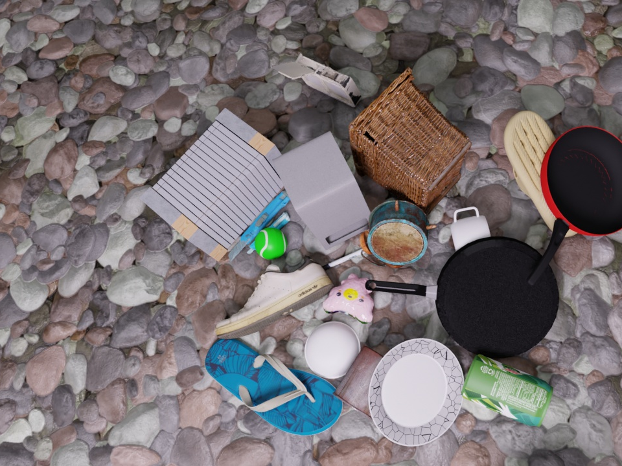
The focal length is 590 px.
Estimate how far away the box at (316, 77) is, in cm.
126.1
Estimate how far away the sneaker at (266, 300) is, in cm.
115.7
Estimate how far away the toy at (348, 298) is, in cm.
115.6
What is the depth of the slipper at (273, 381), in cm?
111.8
